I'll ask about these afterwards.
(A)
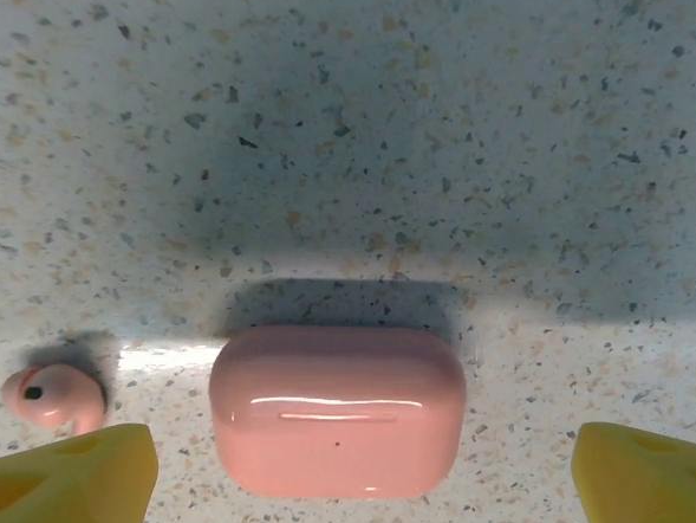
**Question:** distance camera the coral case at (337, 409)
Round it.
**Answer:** The coral case at (337, 409) sits about 10 cm away.

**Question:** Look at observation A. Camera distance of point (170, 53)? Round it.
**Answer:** Its depth is about 10 cm.

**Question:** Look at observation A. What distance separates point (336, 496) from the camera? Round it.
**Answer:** Somewhere near 11 cm.

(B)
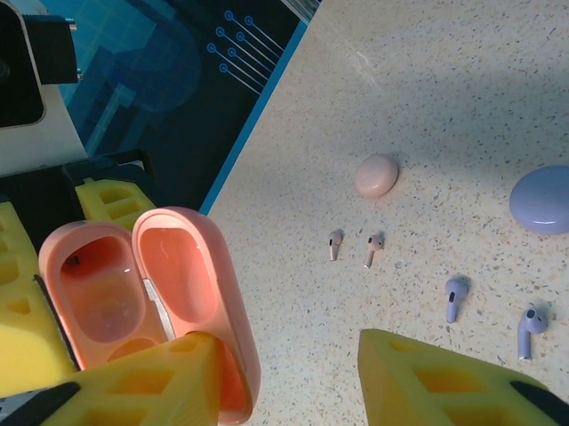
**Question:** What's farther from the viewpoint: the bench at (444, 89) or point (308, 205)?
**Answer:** Point (308, 205) lies farther out.

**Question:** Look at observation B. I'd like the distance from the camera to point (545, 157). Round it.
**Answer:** Somewhere near 26 cm.

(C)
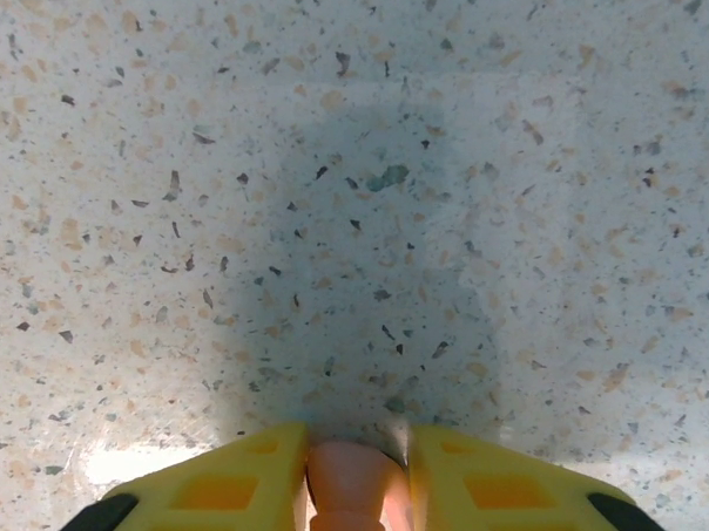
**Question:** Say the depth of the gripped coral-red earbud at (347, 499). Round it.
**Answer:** Roughly 8 cm.

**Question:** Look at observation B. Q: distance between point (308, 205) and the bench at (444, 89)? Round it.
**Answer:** Just about 21 cm.

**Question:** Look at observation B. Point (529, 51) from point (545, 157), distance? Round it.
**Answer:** The distance is about 11 cm.

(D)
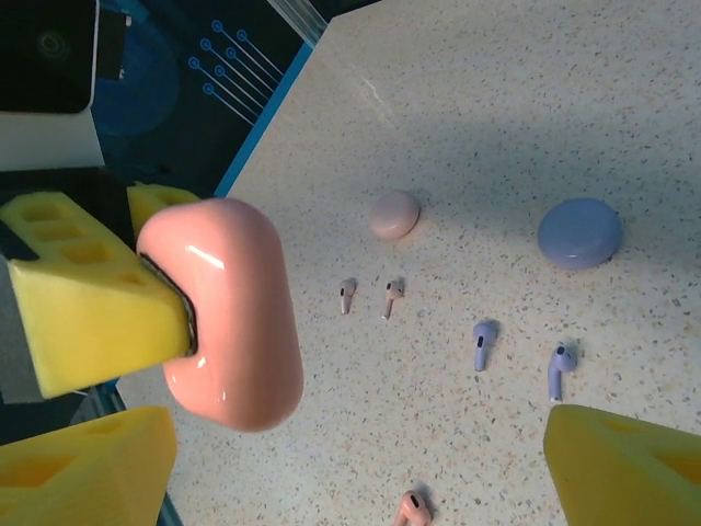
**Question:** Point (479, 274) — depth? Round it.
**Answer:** Roughly 33 cm from the viewpoint.

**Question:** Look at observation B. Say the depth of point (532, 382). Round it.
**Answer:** About 6 cm from the camera.

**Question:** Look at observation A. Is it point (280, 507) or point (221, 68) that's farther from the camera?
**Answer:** Probably point (280, 507).

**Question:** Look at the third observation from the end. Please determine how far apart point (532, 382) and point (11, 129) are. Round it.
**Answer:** About 17 cm, straight-line.

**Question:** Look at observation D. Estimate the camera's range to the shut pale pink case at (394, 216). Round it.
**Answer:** Somewhere near 39 cm.

